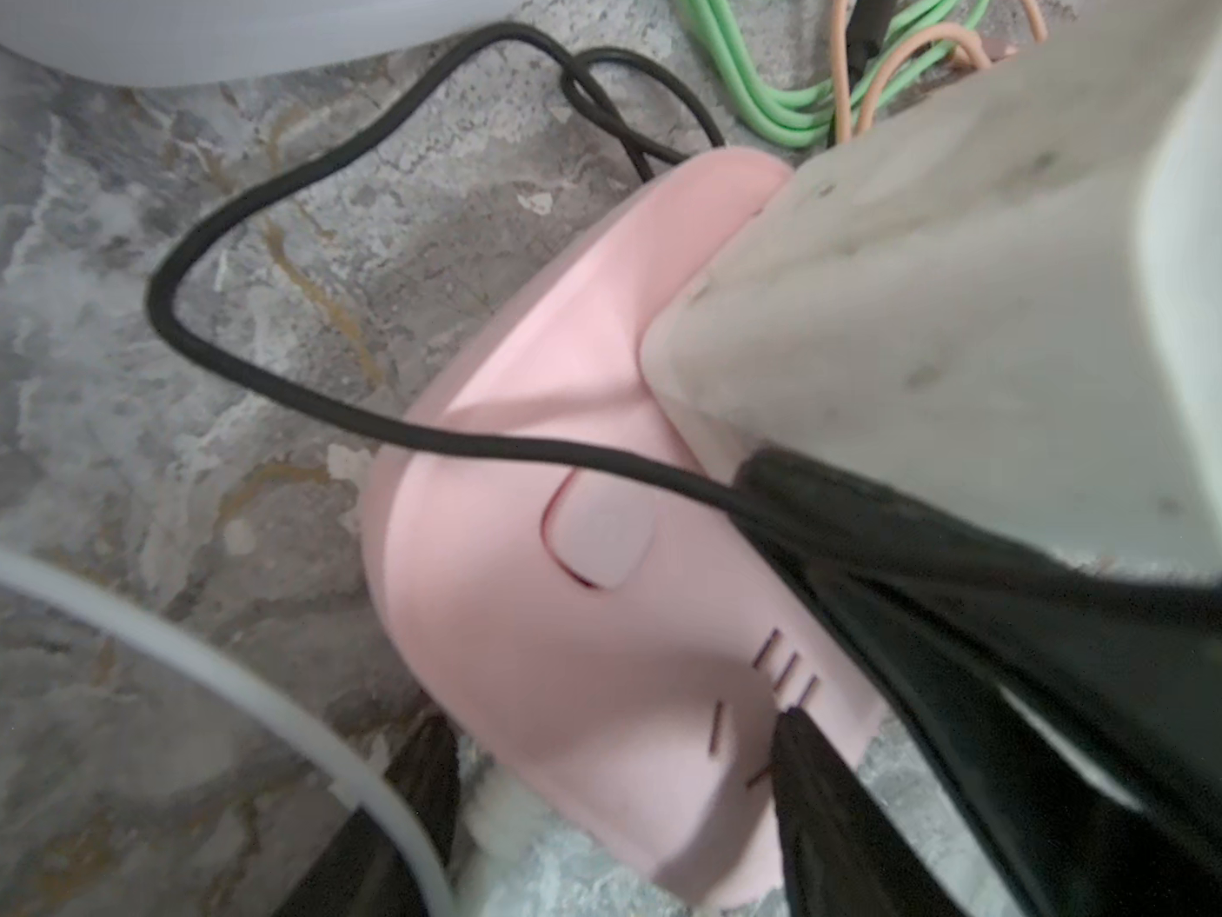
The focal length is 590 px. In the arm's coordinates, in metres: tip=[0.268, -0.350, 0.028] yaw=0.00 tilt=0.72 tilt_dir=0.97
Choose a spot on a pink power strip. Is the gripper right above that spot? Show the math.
Pink power strip: at (585, 610)
Spot straight below the gripper: (607, 747)
Error right in the image ~ -0.010 m
Error up in the image ~ 0.024 m
Image right, in the arm's axes = (cos(yaw), sin(yaw)) = (cos(0.00), sin(0.00)) = (1.000, 0.000)
Image up, in the arm's axes = (-sin(yaw), cos(yaw)) = (0.000, 1.000)
Move = error right * image right + error up * image up = -0.010 * (1.000, 0.000) + 0.024 * (0.000, 1.000) = (-0.010, 0.024) m
Target = tip + move = (0.268, -0.350) + (-0.010, 0.024) = (0.258, -0.326) m
Length of the move = sqrt((-0.010)**2 + 0.024**2) = 0.026 m
Lined up (within 0.02 m)? 0.026 >= 0.02, so no
